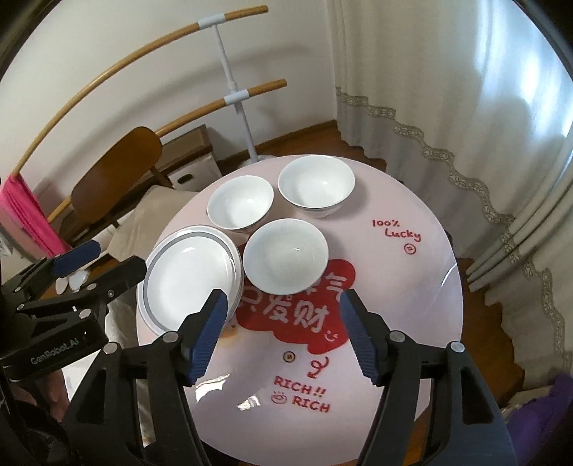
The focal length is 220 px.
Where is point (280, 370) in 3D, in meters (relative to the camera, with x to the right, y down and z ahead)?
(-0.003, 0.191, 0.269)

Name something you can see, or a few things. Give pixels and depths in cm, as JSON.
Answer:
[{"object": "round pink table", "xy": [412, 286], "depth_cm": 29.2}]

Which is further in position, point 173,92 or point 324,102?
point 324,102

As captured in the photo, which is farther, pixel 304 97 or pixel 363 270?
pixel 304 97

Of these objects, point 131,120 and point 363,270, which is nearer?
point 363,270

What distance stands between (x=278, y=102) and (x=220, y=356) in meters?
1.600

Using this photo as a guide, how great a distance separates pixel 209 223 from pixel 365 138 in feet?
4.200

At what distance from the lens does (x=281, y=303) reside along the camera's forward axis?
32.4 centimetres

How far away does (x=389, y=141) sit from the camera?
114.5cm

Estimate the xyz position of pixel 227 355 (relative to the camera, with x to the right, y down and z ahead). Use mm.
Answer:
(-83, 180, 289)

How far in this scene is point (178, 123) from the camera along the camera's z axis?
927 millimetres

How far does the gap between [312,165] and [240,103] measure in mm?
946

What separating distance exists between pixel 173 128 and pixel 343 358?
3.872 ft

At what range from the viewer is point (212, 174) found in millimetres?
1267

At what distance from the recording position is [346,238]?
0.360m

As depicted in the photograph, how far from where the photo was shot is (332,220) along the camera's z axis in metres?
0.382

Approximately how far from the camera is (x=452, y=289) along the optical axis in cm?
27.2

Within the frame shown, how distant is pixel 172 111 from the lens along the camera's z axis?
1095 mm
